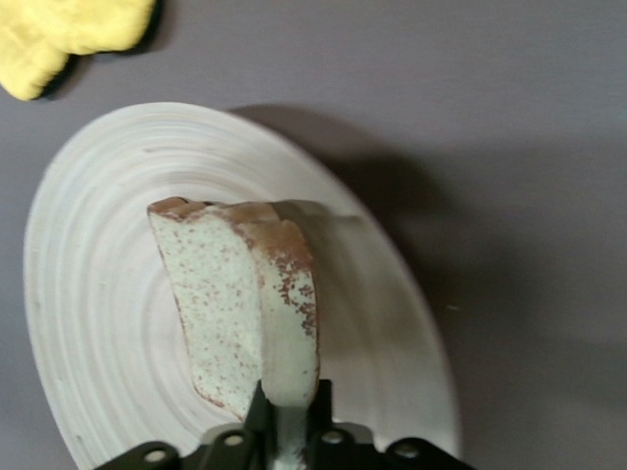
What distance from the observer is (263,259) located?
134 mm

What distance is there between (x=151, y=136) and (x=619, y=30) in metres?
0.206

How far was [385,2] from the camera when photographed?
0.194 m

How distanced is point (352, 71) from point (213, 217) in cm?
9.5

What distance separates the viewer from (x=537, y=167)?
175 mm

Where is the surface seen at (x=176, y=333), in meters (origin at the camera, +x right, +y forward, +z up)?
(-0.088, 0.287, -0.064)

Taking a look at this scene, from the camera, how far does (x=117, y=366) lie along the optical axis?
30.2cm

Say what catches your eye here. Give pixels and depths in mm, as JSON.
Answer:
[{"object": "toast", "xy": [239, 310], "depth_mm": 184}, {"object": "plate", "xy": [102, 310], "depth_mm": 293}]

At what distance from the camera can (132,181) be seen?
0.252 metres

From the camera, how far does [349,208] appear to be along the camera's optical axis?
20.9 cm

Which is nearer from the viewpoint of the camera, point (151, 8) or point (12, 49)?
point (151, 8)

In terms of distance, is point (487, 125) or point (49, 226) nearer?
point (487, 125)

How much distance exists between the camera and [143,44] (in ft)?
0.890

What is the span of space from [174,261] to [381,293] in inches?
3.90

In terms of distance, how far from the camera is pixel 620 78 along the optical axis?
156 millimetres

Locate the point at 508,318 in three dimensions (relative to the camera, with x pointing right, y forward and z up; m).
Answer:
(0.086, 0.192, -0.037)

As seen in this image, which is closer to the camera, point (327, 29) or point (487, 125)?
point (487, 125)

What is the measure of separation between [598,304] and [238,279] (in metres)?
0.144
